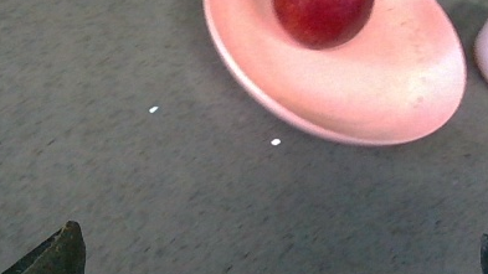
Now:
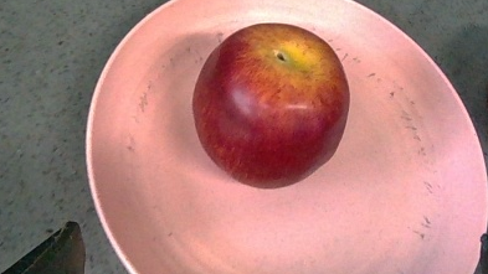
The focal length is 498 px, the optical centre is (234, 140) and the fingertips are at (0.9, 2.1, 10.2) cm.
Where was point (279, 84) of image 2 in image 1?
out of view
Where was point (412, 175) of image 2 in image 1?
[413, 71]
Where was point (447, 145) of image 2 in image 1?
[439, 56]
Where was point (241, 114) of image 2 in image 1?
out of view
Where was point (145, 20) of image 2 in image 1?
out of view
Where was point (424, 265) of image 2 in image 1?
[415, 119]
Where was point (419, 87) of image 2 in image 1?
[422, 19]
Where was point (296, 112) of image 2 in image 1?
out of view
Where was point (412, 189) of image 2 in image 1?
[412, 79]
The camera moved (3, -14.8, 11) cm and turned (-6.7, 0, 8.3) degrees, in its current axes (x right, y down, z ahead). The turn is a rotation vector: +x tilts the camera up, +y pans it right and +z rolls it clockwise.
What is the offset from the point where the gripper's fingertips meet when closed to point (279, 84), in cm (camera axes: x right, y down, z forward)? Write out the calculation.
Same point in image 1: out of view, so can't triangulate
Depth ~ 22.7 cm
Right of the camera = (x - centre x) * depth / focal length = (279 - 234) * 22.7 / 498 = 2.1 cm
Down from the camera = (y - centre y) * depth / focal length = (84 - 140) * 22.7 / 498 = -2.6 cm
From the fingertips = (right, down, depth) - fingertips = (2.1, -2.6, 22.7) - (0.9, 2.1, 10.2) = (1.2, -4.7, 12.5) cm
Between the fingers? no
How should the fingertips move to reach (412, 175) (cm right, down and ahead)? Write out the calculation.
Same point in image 1: (413, 71)
Lens distortion: small
With the camera's turn undone = (413, 71) rotated by (6.7, 0, -8.3) degrees = (401, -16)
Shift in y = -16 - 175 = -191 px
Pixels from centre = -16 - 140 = -156 px
Depth = (focal length * move down - pixels from centre * move ahead) / shift = (498 * (-14.8) - (-156) * 11) / (-191) = (-7370.4 - (-1716)) / (-191) = -5654.4 / (-191) = 29.6 cm
Right of the camera = (x - centre x) * depth / focal length = (412 - 234) * 29.6 / 498 = 10.6 cm
Down from the camera = (y - centre y) * depth / focal length = (175 - 140) * 29.6 / 498 = 2.1 cm
From the fingertips = (right, down, depth) - fingertips = (10.6, 2.1, 29.6) - (0.9, 2.1, 10.2) = (9.7, 0.0, 19.4) cm
Between the fingers? no
